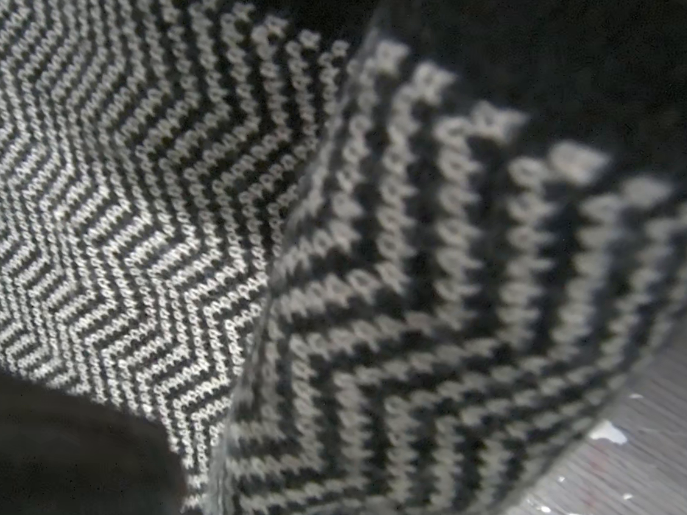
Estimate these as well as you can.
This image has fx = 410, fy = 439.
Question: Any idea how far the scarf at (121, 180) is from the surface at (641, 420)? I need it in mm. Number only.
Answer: 175

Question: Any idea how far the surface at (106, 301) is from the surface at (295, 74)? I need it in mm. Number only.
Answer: 109

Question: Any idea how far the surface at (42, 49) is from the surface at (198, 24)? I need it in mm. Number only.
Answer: 71

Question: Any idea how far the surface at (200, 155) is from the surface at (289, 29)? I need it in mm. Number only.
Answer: 43

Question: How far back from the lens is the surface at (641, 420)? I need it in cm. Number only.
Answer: 12.2

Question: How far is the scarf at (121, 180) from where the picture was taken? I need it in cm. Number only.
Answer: 13.9

